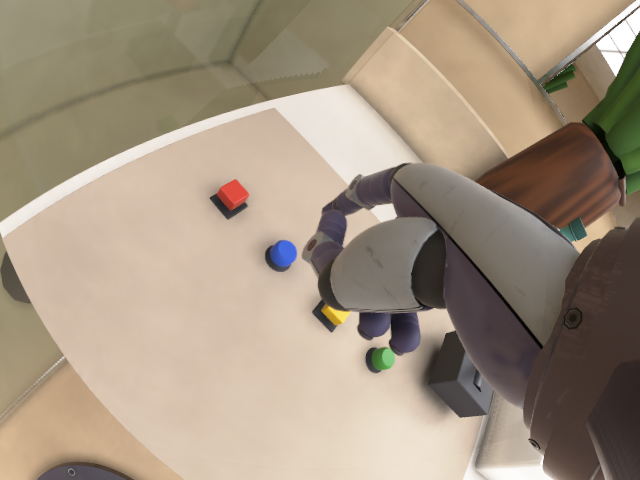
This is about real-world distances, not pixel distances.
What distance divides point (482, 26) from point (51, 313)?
164.0 centimetres

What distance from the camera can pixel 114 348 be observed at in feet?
0.58

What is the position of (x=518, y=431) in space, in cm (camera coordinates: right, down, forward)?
(30.7, 29.6, 30.5)

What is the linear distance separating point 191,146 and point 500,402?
0.61m

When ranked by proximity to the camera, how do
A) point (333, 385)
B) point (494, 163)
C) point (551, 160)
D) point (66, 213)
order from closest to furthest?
1. point (66, 213)
2. point (333, 385)
3. point (551, 160)
4. point (494, 163)

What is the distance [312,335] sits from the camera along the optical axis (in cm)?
28.2

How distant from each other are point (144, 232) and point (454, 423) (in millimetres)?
456

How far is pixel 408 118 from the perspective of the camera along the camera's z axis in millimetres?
594

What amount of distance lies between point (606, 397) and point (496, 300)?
34 millimetres

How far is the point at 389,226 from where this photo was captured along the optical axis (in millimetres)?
91

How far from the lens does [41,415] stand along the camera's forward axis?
0.51 meters

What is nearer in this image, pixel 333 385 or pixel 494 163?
pixel 333 385

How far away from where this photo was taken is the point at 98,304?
0.18 meters

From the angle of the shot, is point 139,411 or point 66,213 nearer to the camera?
point 139,411

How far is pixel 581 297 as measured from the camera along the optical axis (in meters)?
0.04

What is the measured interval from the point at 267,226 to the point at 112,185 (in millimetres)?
171

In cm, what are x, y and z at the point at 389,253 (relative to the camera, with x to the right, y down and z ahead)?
(2.1, 0.4, 8.5)

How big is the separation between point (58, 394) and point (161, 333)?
934 millimetres

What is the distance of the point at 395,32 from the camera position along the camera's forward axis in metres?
0.50

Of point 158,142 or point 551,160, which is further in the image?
point 551,160

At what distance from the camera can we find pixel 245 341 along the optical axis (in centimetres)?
24.3

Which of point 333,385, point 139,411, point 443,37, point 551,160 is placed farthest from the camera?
point 443,37

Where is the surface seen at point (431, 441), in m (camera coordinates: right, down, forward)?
(0.145, 0.262, 0.295)
